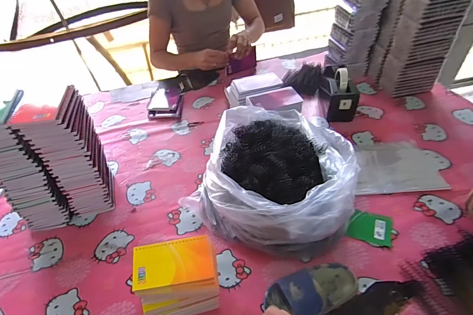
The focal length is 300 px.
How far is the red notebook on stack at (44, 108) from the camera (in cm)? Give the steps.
Opposite edges: (8, 123), (78, 93)
Actual span ≈ 14.3 cm
Apparent span = sqrt((78 - 8)^2 + (123 - 93)^2) = 76 px
Depth = focal length * actual span / apparent span = 300 * 14.3 / 76 = 56.4 cm
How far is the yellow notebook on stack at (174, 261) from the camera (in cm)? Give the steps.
Opposite edges: (132, 271), (215, 257)
Actual span ≈ 13.9 cm
Apparent span = sqrt((215 - 132)^2 + (271 - 257)^2) = 84 px
Depth = focal length * actual span / apparent span = 300 * 13.9 / 84 = 49.6 cm
